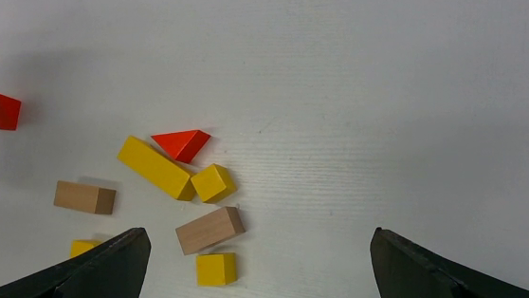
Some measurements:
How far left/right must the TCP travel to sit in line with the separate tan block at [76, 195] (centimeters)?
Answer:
Best guess: 17.1 centimeters left.
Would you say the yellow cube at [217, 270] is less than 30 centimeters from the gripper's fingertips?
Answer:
Yep
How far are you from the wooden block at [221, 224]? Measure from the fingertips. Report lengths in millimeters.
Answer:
I'd put it at 157 millimeters.
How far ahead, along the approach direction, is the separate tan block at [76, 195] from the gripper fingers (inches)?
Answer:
That'd be 5.4 inches.
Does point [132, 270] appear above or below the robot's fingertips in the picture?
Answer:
Point [132, 270] appears below the robot's fingertips in the picture.
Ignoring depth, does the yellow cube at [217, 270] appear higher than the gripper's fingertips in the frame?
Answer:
Nope.
